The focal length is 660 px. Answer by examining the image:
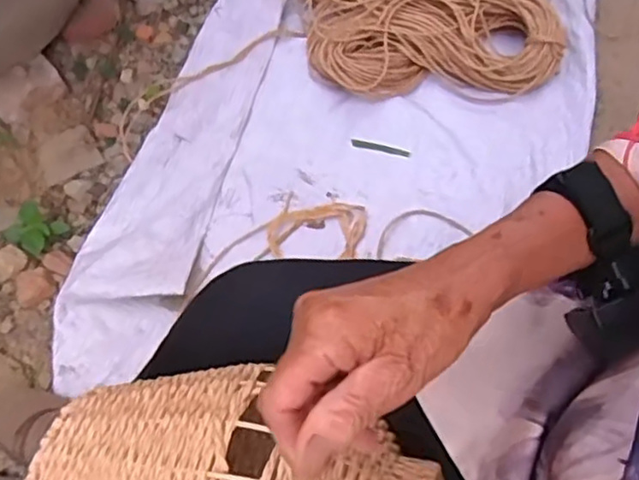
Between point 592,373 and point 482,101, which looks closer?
point 592,373

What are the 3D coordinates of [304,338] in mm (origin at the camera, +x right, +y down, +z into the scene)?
(-6, 44, 304)

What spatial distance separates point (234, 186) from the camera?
42.54 inches

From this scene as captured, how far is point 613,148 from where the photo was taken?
14.31 inches

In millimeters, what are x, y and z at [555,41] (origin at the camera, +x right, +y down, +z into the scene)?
(411, -348, 1098)

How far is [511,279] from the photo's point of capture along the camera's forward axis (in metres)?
0.320

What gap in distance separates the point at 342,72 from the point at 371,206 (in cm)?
25.1

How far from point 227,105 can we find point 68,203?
0.312m

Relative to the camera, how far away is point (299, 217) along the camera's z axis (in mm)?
1030

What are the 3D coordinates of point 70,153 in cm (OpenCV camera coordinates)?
(-41.5, -14.9, 112.0)

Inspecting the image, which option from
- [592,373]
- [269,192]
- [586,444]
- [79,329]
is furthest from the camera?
[269,192]

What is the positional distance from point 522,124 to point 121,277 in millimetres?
689

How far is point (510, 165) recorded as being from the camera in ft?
3.509

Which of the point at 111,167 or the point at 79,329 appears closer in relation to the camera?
the point at 79,329

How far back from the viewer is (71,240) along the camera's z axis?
1038mm

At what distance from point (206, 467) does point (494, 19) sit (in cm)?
101.6

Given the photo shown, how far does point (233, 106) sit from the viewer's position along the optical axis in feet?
3.829

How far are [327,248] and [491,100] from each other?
1.349 feet

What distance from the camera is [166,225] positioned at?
3.318ft

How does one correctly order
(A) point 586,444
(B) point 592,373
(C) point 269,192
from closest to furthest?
(A) point 586,444 → (B) point 592,373 → (C) point 269,192

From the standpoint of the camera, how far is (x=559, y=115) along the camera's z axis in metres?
1.087

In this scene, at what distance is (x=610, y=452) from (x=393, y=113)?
35.17 inches

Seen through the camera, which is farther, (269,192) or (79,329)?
(269,192)
